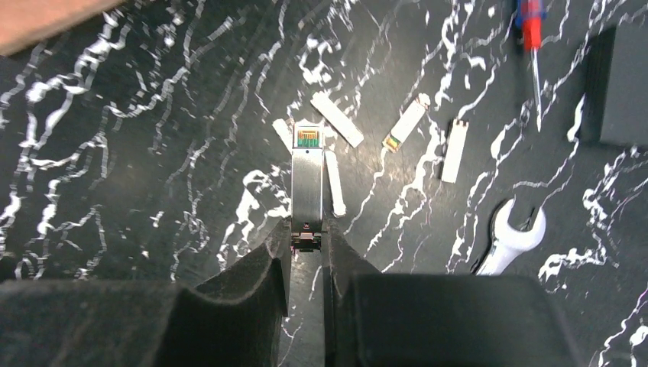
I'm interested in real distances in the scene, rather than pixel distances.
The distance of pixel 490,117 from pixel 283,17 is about 0.211 meters.
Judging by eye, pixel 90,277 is 0.307 meters from the camera.
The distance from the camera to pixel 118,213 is 0.306 meters.
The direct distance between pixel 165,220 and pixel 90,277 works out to 0.089 meters.
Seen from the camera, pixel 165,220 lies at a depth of 0.306 meters.
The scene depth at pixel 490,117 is 0.304 meters.
